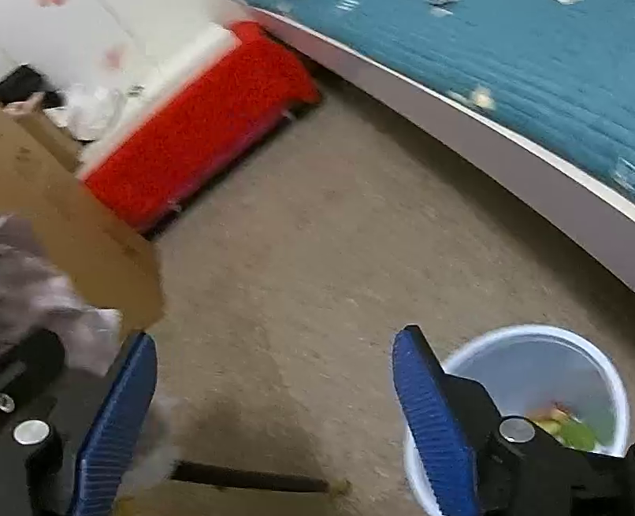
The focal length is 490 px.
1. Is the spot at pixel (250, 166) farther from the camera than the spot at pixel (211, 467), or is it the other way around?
spot at pixel (250, 166)
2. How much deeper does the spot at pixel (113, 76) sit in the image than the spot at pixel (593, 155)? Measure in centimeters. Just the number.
118.0
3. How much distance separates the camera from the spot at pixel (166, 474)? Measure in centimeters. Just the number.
46.7
